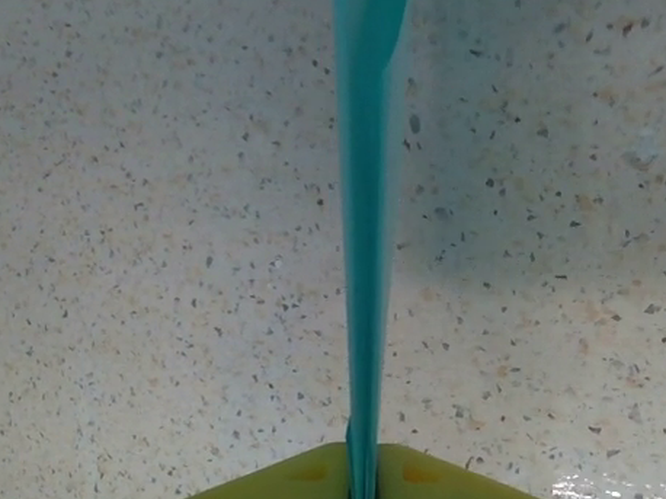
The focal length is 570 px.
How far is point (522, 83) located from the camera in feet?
0.514

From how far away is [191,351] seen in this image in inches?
8.96

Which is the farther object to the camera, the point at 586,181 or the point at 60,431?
the point at 60,431

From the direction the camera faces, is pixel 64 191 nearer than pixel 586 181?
No

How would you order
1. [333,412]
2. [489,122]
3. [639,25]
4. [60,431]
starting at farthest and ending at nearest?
[60,431] → [333,412] → [489,122] → [639,25]

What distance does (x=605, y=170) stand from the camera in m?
0.148

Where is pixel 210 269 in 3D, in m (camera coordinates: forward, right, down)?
(0.219, -0.047, 0.008)

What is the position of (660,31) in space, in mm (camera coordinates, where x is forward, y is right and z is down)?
(139, 82, -55)

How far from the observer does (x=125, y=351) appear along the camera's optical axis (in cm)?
24.7

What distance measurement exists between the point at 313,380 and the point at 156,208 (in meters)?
0.094

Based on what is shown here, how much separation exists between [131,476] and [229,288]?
107 millimetres

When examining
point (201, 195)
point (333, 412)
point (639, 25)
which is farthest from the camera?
point (201, 195)

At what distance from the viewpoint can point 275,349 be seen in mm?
207

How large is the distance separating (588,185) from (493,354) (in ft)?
0.182

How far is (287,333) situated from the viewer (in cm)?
20.3

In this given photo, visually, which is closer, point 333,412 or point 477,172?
point 477,172

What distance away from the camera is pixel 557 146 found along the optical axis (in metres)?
0.153

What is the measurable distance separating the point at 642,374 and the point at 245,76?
0.520 feet

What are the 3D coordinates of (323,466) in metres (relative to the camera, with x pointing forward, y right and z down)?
(0.079, -0.001, 0.031)

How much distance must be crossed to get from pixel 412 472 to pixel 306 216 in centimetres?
12.7

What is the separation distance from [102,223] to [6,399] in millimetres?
123

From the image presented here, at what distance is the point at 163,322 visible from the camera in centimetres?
23.4

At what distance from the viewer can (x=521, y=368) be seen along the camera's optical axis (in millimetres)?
163
